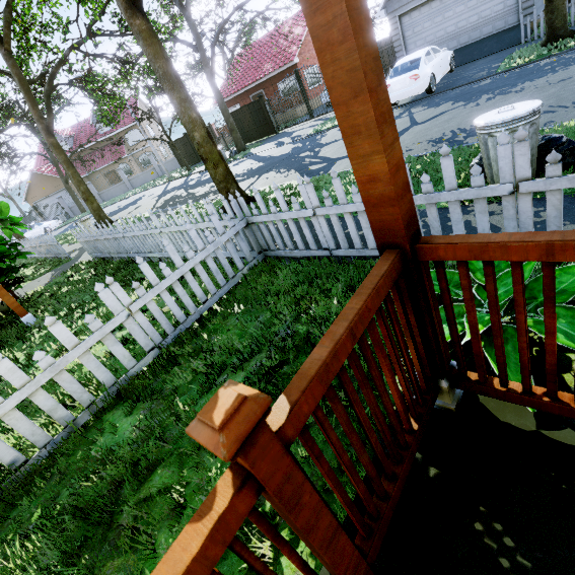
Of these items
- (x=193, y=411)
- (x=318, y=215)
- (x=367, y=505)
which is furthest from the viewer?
(x=318, y=215)

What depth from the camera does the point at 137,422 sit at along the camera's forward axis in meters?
3.14

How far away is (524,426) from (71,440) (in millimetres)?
3574

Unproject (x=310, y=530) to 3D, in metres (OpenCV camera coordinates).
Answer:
(0.06, 0.64, 0.88)

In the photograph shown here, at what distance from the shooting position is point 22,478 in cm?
306

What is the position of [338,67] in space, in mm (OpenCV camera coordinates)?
(150, -650, 928)

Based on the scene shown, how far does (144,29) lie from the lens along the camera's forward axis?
22.0ft

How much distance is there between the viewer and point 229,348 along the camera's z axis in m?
3.34

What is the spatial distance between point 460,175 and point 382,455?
16.0ft

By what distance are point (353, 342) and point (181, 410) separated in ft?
8.05

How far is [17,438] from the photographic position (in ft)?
11.9

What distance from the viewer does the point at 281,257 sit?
5.14 m

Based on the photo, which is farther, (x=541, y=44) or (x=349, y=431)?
(x=541, y=44)

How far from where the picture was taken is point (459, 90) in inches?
420

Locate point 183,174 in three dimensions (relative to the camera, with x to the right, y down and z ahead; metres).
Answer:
(-8.37, -9.09, 25.96)

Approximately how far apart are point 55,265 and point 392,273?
1506 cm

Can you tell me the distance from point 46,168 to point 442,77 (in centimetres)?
4399

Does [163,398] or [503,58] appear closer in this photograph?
[163,398]

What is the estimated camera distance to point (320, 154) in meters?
11.1

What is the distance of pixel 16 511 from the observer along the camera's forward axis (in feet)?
9.27

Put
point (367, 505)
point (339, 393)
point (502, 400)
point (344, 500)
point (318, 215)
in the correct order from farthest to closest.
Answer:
1. point (318, 215)
2. point (339, 393)
3. point (502, 400)
4. point (367, 505)
5. point (344, 500)

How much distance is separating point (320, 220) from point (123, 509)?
3.20 m

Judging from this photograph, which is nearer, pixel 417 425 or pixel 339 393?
pixel 417 425
